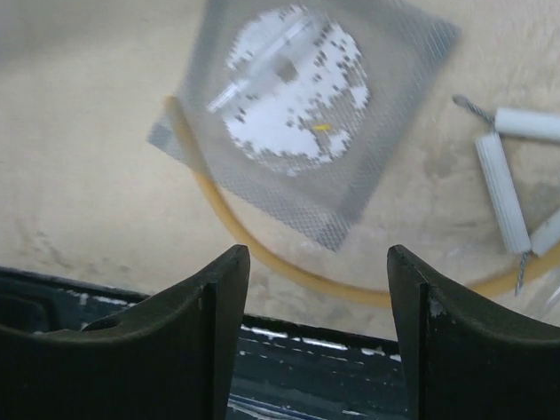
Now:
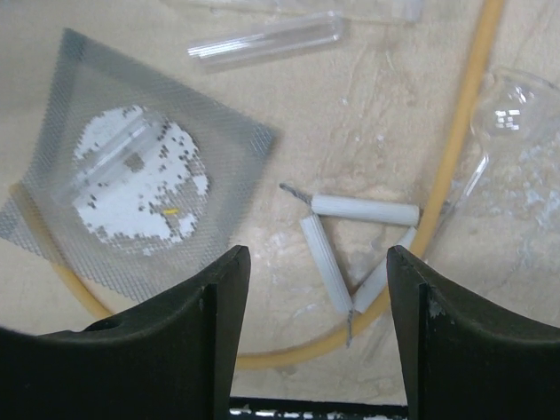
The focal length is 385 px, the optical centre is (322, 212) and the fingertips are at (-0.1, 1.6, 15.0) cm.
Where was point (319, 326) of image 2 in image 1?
[479, 268]
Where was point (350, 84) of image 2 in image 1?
out of view
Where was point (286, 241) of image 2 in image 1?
[451, 166]
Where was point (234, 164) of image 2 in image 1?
[401, 72]
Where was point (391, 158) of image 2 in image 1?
out of view
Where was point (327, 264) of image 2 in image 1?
[505, 194]
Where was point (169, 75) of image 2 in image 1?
out of view
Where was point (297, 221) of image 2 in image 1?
[470, 143]
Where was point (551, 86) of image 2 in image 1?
out of view
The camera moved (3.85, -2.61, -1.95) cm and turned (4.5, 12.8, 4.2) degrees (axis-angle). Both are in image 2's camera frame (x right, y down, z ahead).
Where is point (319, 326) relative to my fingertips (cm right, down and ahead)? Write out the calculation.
In image 1: (479, 268)
Lens distortion: small
Corrected for the turn = (479, 268) rotated by (-4.5, -12.8, -4.2) degrees = (391, 287)
Shift in x = 391 - 319 = 72 px
Pixels from centre = 391 - 322 = 69 px
Depth = (focal length * move right - pixels from centre * move ahead) / shift = (385 * 3.85 - 69 * (-1.95)) / 72 = (1482.25 - (-134.55)) / 72 = 1616.8 / 72 = 22.5 cm
Right of the camera = (x - centre x) * depth / focal length = (319 - 322) * 22.5 / 385 = -0.2 cm
Down from the camera = (y - centre y) * depth / focal length = (326 - 212) * 22.5 / 385 = 6.7 cm
Offset = (right, down, depth) - fingertips = (-0.2, 6.7, 22.5) - (-0.1, 1.6, 15.0) = (-0.1, 5.1, 7.5) cm
Between the fingers? no
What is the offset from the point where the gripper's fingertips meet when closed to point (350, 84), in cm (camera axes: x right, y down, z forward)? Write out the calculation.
In image 1: out of view, so can't triangulate
Estimated depth: about 19.1 cm
Right of the camera = (x - centre x) * depth / focal length = (350 - 322) * 19.1 / 385 = 1.4 cm
Down from the camera = (y - centre y) * depth / focal length = (84 - 212) * 19.1 / 385 = -6.4 cm
Offset = (right, down, depth) - fingertips = (1.4, -6.4, 19.1) - (-0.1, 1.6, 15.0) = (1.5, -8.0, 4.1) cm
Between the fingers? no
